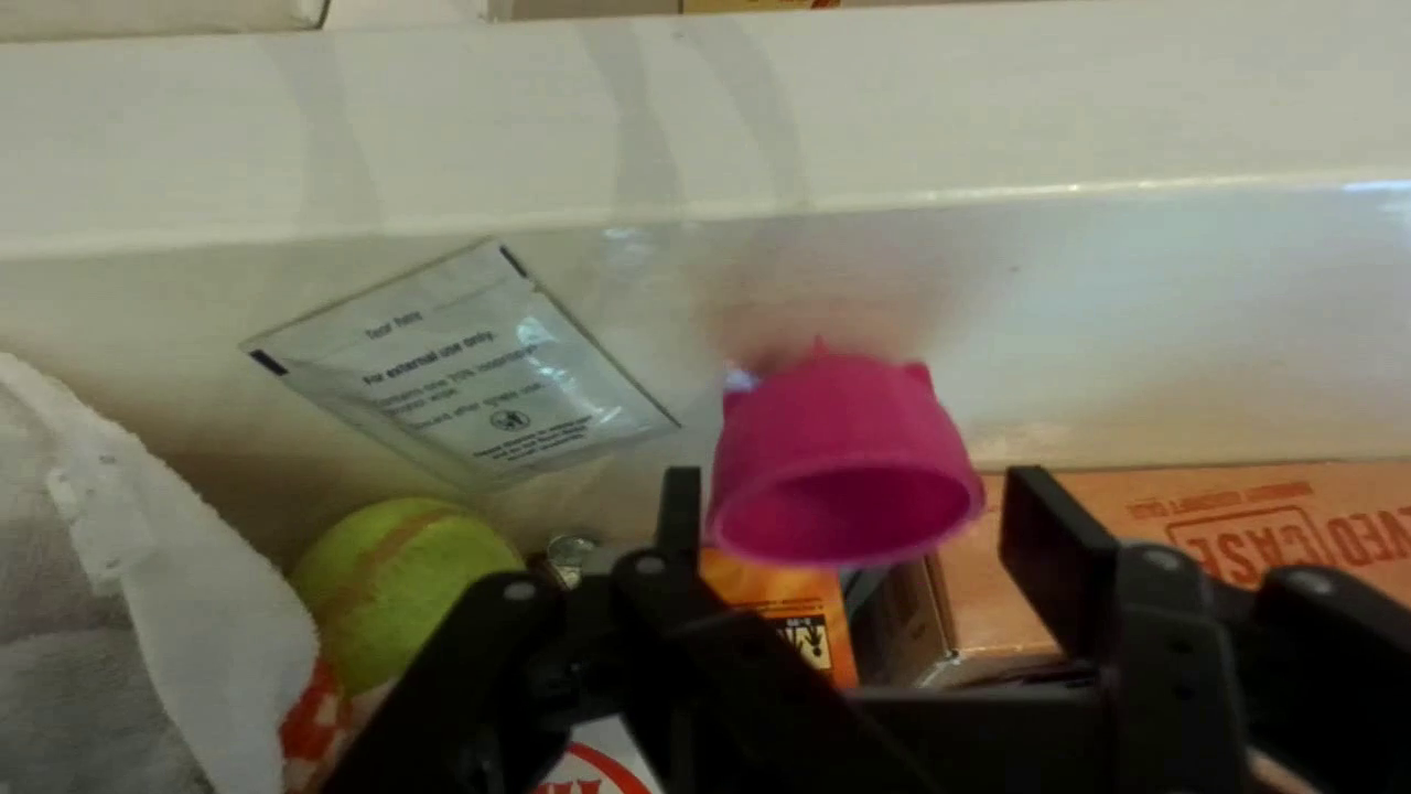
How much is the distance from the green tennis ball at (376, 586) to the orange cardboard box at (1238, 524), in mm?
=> Approximately 246 mm
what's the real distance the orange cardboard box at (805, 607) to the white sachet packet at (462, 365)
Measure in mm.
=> Approximately 140 mm
